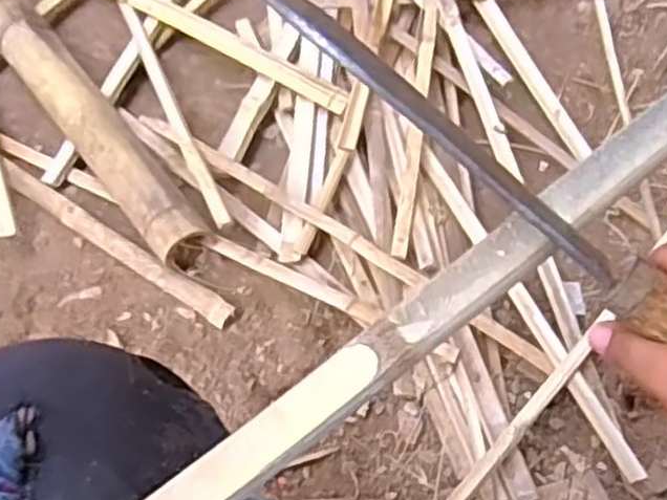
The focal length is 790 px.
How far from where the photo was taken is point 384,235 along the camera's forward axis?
966 millimetres

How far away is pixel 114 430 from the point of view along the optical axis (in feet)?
1.441

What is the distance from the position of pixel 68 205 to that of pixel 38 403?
0.644m

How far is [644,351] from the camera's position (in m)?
0.360

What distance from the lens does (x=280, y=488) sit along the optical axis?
2.753ft

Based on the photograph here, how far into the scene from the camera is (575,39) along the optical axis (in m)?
1.211

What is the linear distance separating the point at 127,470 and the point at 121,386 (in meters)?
0.047

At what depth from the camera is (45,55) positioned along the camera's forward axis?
1120mm

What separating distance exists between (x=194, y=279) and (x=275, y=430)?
624 millimetres

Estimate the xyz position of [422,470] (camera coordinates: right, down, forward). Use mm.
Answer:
(94, 236, 824)

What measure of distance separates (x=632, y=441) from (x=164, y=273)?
58.3 cm

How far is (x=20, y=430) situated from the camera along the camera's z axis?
1.391ft

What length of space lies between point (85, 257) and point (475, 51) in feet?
1.838

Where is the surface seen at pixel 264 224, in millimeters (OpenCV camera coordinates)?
(-78, -26, 1010)

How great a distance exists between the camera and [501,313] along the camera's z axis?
937mm

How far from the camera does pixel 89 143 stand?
3.388 ft

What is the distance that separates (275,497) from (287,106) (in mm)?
528

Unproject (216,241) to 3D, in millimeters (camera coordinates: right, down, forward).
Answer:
(-131, -5, 976)
